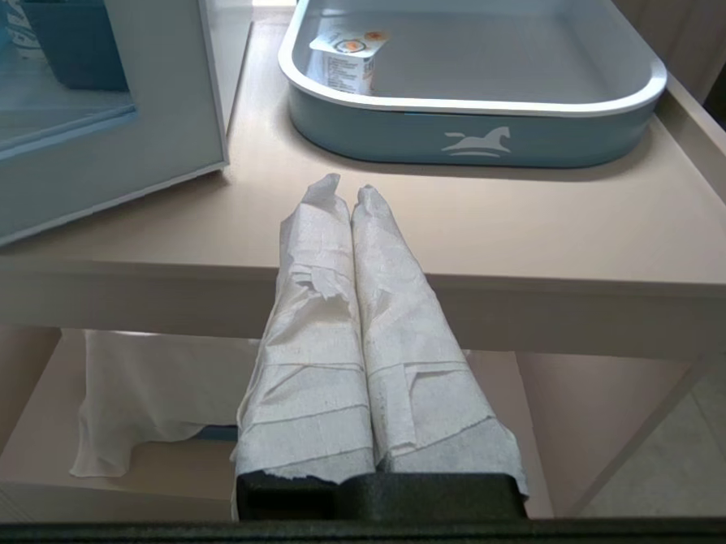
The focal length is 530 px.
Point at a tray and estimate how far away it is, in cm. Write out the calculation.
Position in the image: (470, 133)
Endpoints: (278, 63), (666, 73)
Size in pixels = √((666 - 278)² + (73 - 63)²) = 388 px
Real size ≈ 34.9 cm
Depth = focal length · real size / size in pixels = 530 · 34.9 / 388 = 47.7 cm
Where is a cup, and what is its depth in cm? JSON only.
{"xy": [346, 62], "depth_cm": 49.2}
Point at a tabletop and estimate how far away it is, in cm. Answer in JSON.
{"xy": [512, 227], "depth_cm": 41.2}
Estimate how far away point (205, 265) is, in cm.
39.3
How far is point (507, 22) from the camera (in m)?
0.679
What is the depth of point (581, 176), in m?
0.455
